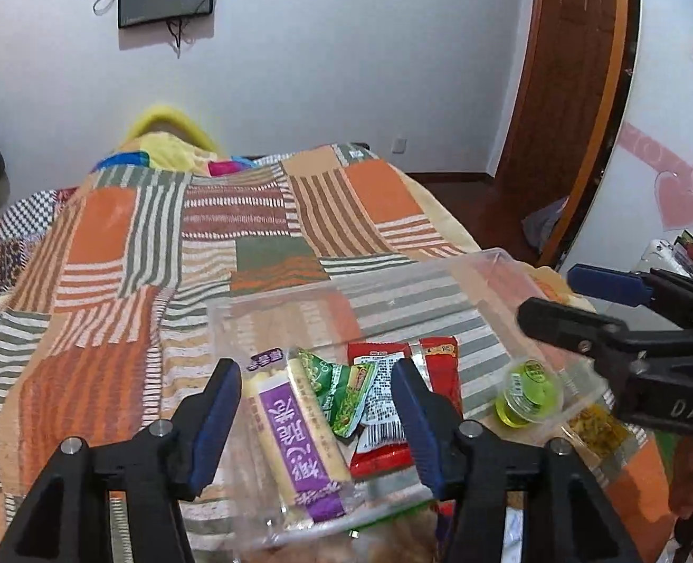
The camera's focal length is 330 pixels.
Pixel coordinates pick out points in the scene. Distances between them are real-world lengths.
> If I drew a straight line from the point at (x=571, y=187) to the point at (x=210, y=367), how long would it be? Answer in a sentence.
The actual distance between the point at (x=571, y=187) and the point at (x=210, y=367) is close to 198 cm.
> depth check: the point at (x=89, y=130) vs the point at (x=536, y=55), which is farther
Answer in a sentence.
Between the point at (x=89, y=130) and the point at (x=536, y=55), the one lying at greater depth is the point at (x=536, y=55).
> Next: the point at (x=210, y=367) or the point at (x=475, y=40), which is closer to the camera? Answer in a sentence.
Of the point at (x=210, y=367) and the point at (x=475, y=40), the shallower in depth is the point at (x=210, y=367).
> From the camera, how far is the point at (x=571, y=187)? Answer in a sentence.
The camera is separated from the point at (x=571, y=187) by 149 cm.
> Distance from camera: which is greater, the point at (x=415, y=86) or the point at (x=84, y=372)? Answer in a sentence.
For the point at (x=415, y=86) versus the point at (x=84, y=372), the deeper object is the point at (x=415, y=86).
